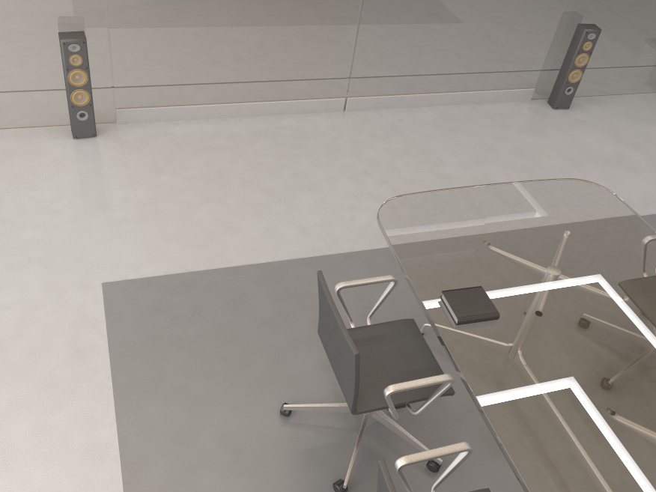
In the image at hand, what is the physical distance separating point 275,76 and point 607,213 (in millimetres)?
2529

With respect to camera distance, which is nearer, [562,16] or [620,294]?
[620,294]

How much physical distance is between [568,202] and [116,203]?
2.55 metres

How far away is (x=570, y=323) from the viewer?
267 cm

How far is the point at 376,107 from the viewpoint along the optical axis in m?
5.23

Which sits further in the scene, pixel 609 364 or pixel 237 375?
pixel 237 375

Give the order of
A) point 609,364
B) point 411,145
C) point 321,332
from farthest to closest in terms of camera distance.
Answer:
point 411,145 > point 321,332 > point 609,364

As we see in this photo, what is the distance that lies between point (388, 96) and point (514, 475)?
3147mm

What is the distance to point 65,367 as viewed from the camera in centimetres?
304

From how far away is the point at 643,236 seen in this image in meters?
3.18

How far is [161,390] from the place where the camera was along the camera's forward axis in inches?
119

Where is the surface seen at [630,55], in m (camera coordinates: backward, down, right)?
(-5.74, -1.64, 2.60)

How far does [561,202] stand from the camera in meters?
3.30

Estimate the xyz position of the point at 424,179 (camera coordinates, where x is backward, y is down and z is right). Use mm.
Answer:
(-4593, -460, 668)

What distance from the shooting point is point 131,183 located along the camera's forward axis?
4.13 m

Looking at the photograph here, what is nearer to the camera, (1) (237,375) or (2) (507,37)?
(1) (237,375)

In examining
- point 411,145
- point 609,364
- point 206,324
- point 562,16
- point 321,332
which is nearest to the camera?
point 609,364

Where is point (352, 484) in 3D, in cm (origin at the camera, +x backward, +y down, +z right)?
(-280, 100, 10)

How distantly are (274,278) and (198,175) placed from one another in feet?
3.44

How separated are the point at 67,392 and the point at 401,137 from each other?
3.03 m

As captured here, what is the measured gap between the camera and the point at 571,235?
3.10m

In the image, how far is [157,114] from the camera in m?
4.66

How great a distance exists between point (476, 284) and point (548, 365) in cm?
44
